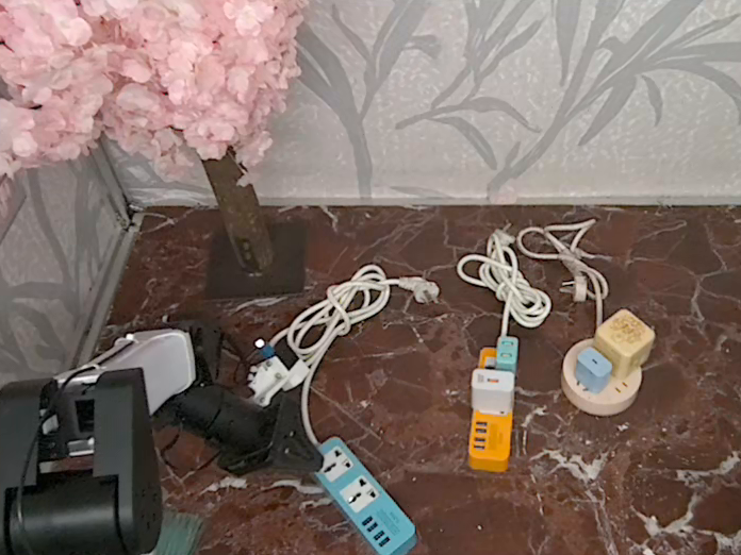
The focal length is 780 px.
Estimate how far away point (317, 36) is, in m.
1.05
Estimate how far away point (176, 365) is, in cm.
70.3
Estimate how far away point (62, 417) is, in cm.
55.6
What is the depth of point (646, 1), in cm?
101.9
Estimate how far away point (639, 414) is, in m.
0.99
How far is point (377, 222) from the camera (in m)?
1.21
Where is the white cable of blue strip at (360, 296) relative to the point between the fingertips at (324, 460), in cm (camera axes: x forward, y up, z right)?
18.1, 18.6, 1.9
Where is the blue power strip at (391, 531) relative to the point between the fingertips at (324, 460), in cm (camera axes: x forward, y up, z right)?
-4.3, -6.7, 8.2
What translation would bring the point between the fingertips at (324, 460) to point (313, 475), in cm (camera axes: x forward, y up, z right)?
1.1, -2.0, -1.4
